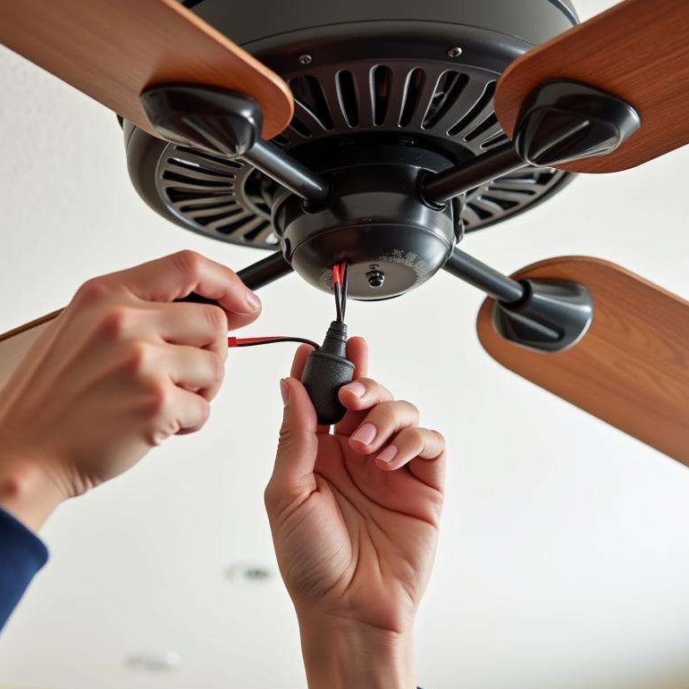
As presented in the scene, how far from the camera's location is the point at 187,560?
2.24 m

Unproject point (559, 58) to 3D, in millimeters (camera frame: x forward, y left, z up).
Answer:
(508, -103, 137)

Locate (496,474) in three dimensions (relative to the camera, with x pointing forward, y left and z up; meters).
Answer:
(1.98, -0.28, -0.24)

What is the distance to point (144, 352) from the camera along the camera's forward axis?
1.56 ft

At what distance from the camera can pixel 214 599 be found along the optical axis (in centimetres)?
242

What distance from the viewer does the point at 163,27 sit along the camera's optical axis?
1.55 feet

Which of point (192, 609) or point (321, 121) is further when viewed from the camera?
point (192, 609)

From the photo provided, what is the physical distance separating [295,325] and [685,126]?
0.98 m

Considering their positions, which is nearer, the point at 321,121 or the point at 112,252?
the point at 321,121

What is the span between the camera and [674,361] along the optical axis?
2.77 feet

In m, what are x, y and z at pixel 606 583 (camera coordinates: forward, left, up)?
(2.47, -0.61, -0.55)

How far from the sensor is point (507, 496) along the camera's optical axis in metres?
2.07

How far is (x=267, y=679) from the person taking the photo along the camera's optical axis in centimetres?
290

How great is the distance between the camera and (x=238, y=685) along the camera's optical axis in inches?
116

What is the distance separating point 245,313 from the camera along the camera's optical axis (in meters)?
0.57

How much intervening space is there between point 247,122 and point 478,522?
1.73 metres

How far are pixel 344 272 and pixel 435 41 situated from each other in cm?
16

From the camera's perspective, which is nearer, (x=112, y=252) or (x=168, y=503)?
(x=112, y=252)

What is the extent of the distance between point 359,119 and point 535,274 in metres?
0.24

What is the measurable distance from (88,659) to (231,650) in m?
0.37

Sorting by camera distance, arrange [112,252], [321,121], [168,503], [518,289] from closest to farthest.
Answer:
1. [321,121]
2. [518,289]
3. [112,252]
4. [168,503]

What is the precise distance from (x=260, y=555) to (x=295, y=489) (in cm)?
151

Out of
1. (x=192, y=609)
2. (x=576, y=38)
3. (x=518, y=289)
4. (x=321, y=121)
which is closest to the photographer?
(x=576, y=38)
